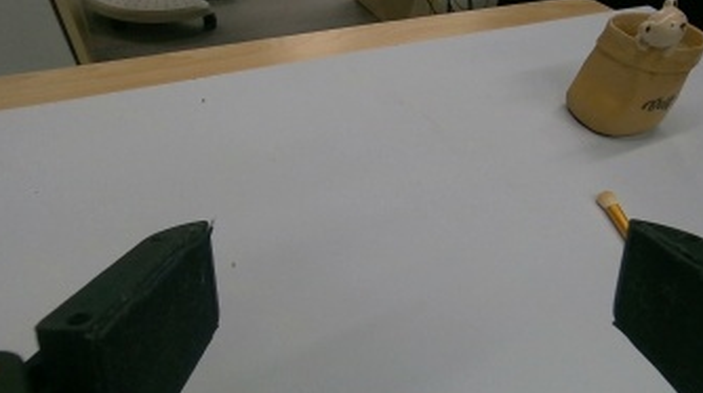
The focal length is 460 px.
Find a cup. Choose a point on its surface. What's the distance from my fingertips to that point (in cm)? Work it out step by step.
Where the fingertips would meet: at (407, 244), depth ≈ 11.4 cm
Cup: at (632, 80), depth ≈ 34.6 cm
Ahead = object depth - fingertip depth = 34.6 - 11.4 = 23.2 cm
Right of the fingertips ≈ 19.2 cm
Down from the fingertips ≈ -11.0 cm
Straight-line distance = sqrt(ahead^2 + right^2 + down^2) = sqrt(23.2^2 + 19.2^2 + (-11.0)^2) = 32.1 cm
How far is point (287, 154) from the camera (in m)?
0.330
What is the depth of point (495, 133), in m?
0.371
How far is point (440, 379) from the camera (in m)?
0.219
